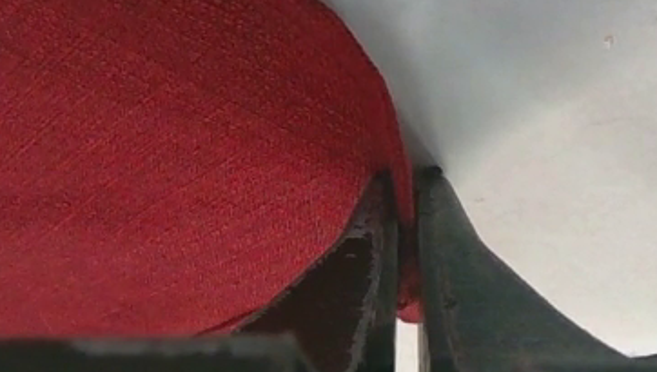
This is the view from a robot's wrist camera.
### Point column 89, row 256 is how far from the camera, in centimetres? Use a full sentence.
Seen from the camera, point column 89, row 256 lies at a depth of 19.0 cm.

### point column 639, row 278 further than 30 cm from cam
no

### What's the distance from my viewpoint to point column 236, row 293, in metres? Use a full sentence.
In camera coordinates, point column 236, row 293 has a depth of 0.200 m.

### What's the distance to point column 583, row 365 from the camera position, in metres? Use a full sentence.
In camera coordinates, point column 583, row 365 has a depth of 0.033 m.

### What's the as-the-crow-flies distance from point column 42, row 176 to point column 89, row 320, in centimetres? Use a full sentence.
The distance of point column 42, row 176 from point column 89, row 320 is about 7.8 cm.

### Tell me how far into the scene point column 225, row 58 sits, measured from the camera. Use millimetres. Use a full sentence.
The camera is separated from point column 225, row 58 by 122 mm.

